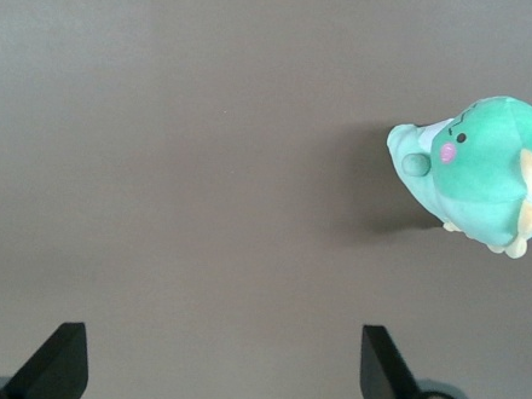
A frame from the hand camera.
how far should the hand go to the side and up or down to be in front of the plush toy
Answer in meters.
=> right by 0.191 / up by 0.034
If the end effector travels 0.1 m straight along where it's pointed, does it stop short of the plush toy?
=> Yes.
